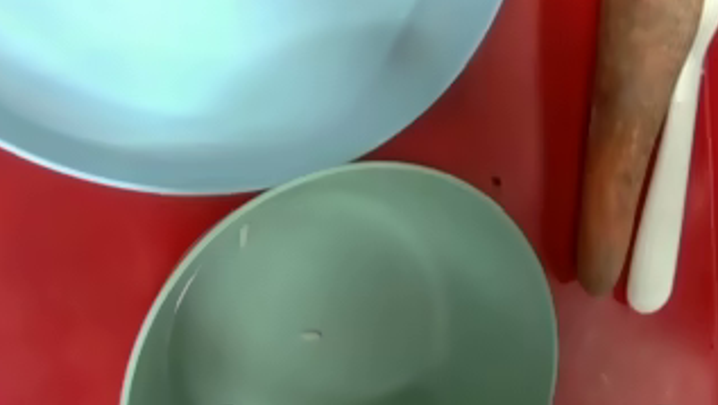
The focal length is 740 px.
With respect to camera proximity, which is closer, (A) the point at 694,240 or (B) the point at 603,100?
(B) the point at 603,100

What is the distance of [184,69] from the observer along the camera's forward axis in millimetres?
202

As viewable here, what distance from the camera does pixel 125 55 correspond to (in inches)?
7.73

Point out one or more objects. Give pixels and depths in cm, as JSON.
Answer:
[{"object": "pale green bowl", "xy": [338, 369], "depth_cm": 23.2}]

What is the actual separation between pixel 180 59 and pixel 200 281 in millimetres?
61

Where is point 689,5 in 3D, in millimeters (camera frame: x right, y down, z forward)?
(109, -65, 228)

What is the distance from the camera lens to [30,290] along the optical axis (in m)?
0.201

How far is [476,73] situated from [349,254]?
7.3cm

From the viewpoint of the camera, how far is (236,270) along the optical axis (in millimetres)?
220

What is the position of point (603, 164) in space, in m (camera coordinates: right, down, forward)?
(0.085, -0.013, 0.248)

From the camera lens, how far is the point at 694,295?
0.299m

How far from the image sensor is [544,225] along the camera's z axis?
261mm

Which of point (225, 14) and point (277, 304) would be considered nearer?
point (225, 14)

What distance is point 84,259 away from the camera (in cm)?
20.5

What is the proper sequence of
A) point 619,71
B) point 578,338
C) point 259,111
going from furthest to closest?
point 578,338
point 619,71
point 259,111

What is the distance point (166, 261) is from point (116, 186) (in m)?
0.025

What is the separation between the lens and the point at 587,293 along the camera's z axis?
0.267m

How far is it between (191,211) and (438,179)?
0.230ft
